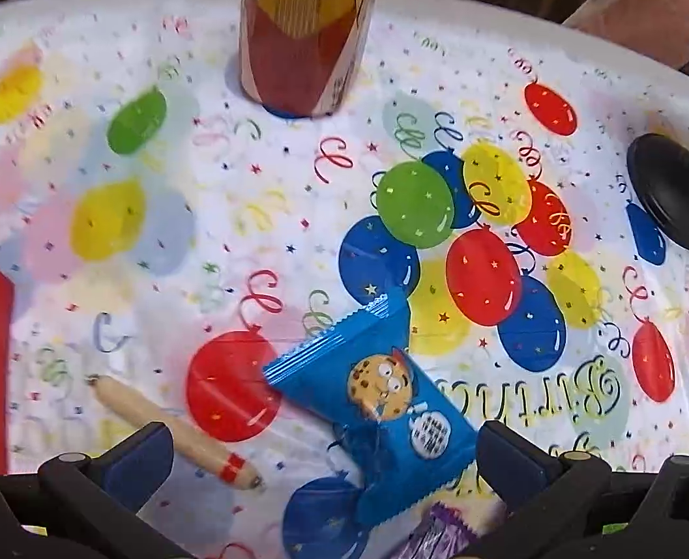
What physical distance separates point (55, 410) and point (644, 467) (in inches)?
11.82

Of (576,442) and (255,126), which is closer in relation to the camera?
(576,442)

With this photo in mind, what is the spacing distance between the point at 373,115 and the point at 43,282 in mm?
202

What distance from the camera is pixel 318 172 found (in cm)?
25.4

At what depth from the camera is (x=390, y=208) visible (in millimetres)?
251

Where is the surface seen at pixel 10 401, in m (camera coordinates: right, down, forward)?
(-0.154, 0.054, 0.183)

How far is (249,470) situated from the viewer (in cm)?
18.7

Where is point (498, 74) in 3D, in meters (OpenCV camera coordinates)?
(0.109, -0.145, 0.312)

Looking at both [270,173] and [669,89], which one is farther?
[669,89]

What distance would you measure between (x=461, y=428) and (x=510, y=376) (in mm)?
52

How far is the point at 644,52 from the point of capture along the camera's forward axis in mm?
546

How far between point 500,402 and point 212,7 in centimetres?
31.1

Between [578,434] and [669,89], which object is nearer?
[578,434]

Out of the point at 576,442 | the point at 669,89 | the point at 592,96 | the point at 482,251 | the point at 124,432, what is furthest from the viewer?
the point at 669,89

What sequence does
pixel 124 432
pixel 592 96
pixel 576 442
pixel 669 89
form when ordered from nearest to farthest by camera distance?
pixel 124 432, pixel 576 442, pixel 592 96, pixel 669 89

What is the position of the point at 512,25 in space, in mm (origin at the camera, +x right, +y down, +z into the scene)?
(136, -207, 341)

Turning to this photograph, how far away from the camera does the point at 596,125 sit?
31.0cm

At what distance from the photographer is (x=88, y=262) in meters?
0.215

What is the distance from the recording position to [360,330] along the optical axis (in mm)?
196

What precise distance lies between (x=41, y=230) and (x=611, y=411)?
1.033 ft

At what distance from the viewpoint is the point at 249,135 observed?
10.10 inches

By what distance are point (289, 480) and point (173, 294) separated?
0.323 feet

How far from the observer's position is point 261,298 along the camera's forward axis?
221mm
